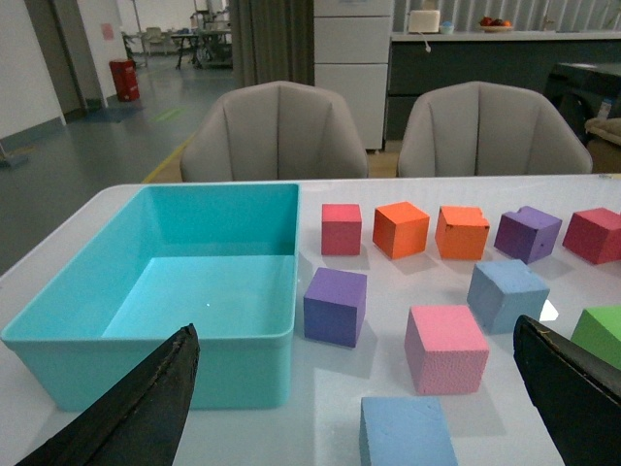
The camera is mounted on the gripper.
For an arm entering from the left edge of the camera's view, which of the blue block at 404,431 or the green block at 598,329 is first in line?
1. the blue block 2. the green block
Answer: 1
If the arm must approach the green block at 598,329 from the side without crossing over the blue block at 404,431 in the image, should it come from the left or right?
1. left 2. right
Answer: 2
